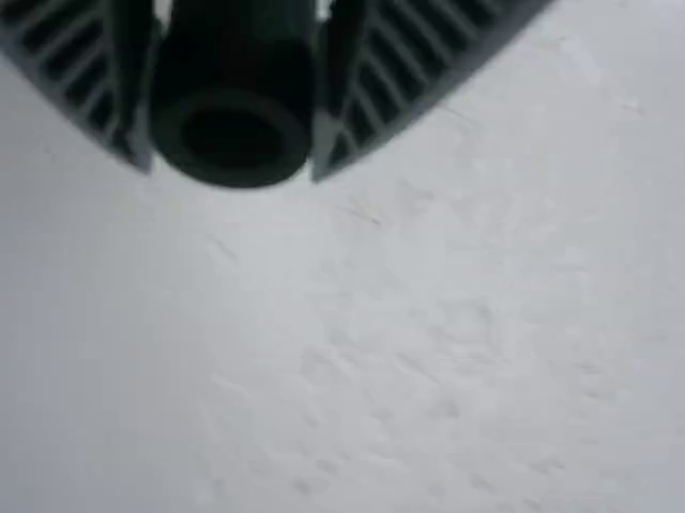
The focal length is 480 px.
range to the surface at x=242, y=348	27.4 centimeters
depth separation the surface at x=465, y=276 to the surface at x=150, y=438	4.6 centimeters
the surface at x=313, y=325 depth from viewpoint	26.6 centimeters
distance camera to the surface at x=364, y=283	25.7 centimeters
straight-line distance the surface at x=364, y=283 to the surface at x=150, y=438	16.5 centimeters
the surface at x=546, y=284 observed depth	24.4 centimeters
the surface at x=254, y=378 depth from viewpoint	27.7 centimeters
